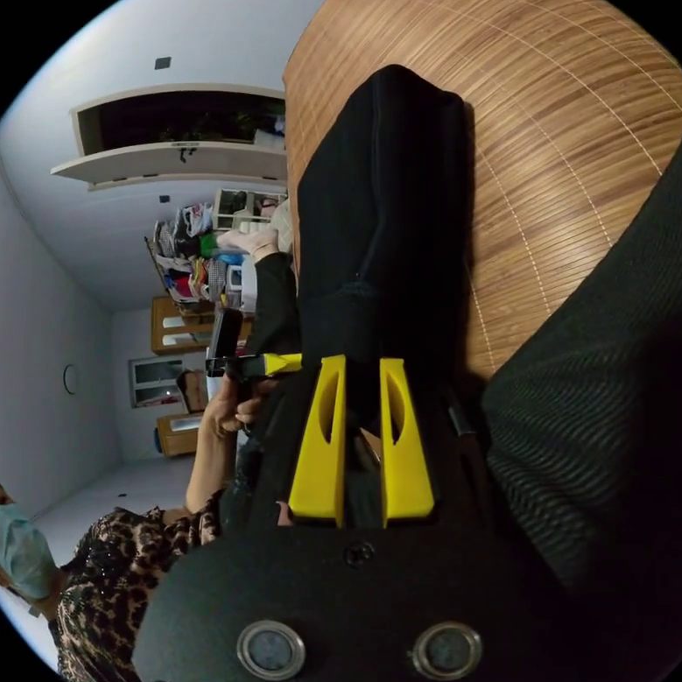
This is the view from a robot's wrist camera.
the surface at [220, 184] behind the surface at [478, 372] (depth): 1.78m
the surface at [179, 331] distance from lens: 3.89m
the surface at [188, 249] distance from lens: 2.14m
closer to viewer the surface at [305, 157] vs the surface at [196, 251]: The surface at [305, 157]
